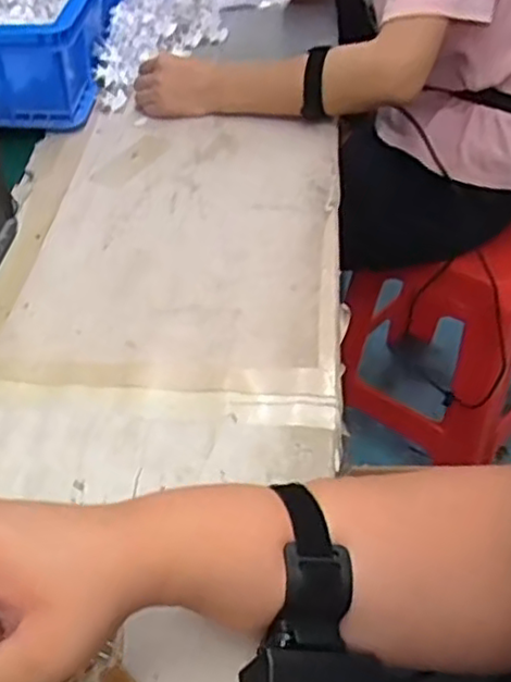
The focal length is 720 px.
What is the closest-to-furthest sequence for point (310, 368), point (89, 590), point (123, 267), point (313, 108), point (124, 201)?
point (89, 590) < point (310, 368) < point (123, 267) < point (124, 201) < point (313, 108)

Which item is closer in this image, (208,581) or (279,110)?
(208,581)

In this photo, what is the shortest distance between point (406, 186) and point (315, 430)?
61.1 centimetres

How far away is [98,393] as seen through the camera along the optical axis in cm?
55.7

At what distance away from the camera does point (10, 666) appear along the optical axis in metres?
0.288

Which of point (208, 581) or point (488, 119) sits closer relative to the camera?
point (208, 581)

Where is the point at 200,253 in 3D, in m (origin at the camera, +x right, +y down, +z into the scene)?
(-0.054, -0.081, 0.695)

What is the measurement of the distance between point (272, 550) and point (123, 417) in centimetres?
21.5

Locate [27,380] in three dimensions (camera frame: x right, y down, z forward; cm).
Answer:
(-18.4, 3.2, 56.3)

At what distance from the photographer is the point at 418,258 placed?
112.5cm

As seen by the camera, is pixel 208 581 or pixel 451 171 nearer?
pixel 208 581

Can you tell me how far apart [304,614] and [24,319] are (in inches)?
14.87

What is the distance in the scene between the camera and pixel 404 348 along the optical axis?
171.6cm

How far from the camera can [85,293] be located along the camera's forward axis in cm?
65.0

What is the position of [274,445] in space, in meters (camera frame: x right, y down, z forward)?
(0.013, 0.076, 0.511)

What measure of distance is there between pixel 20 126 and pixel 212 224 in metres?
0.314

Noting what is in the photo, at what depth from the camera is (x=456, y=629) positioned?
0.385 m

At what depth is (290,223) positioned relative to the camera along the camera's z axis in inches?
28.97

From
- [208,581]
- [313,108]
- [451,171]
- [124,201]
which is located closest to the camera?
[208,581]

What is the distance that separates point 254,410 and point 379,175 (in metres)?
0.594

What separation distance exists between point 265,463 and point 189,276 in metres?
0.233

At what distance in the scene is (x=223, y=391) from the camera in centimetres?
55.6

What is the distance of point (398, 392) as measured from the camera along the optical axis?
1.510 metres
